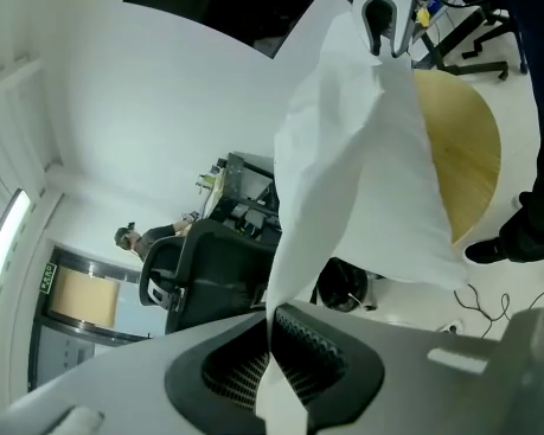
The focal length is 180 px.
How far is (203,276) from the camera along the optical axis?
59.9 centimetres

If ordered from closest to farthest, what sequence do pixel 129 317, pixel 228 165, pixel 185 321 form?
1. pixel 185 321
2. pixel 228 165
3. pixel 129 317

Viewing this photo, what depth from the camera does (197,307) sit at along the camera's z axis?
2.043ft

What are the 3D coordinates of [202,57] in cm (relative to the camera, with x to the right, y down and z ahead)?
(-43.8, -102.2, 85.9)

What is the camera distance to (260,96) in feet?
3.696

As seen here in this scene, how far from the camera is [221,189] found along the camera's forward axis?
1336mm

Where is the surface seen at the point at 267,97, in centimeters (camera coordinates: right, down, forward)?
(-3.0, -85.7, 113.6)

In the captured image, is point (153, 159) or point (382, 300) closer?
point (382, 300)

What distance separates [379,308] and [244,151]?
1560 mm

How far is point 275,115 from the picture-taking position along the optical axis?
49.52 inches

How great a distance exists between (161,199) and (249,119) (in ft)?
5.022

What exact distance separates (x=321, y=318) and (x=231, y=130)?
4.987 ft

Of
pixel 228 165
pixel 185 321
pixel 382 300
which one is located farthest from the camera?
pixel 228 165

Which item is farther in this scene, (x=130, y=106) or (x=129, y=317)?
(x=129, y=317)

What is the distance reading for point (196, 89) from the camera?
1036 mm

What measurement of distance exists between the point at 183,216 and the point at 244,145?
4.303 ft

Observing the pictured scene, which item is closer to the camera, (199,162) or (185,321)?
(185,321)

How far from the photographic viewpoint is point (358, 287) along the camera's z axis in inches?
34.07

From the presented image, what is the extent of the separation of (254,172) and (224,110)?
0.646m

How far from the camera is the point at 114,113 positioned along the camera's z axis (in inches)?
41.34

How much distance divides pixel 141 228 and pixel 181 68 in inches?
73.87

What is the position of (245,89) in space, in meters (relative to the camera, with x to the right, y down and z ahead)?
(-0.177, -0.891, 1.076)

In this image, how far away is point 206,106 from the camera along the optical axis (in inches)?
45.33
